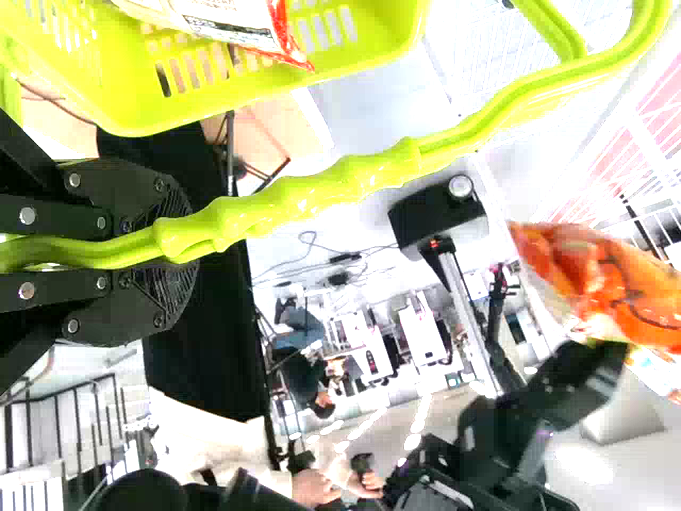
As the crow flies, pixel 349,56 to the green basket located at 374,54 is 20 mm.
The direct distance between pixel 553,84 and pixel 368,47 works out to 207 mm.
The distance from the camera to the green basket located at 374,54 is 331 mm.
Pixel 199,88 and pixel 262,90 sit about 53 mm from each other.
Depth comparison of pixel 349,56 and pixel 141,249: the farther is pixel 349,56.
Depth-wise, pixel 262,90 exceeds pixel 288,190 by 197 mm.
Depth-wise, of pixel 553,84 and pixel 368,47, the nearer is pixel 553,84.
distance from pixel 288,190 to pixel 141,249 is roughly 56 mm
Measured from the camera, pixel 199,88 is 346 mm away.
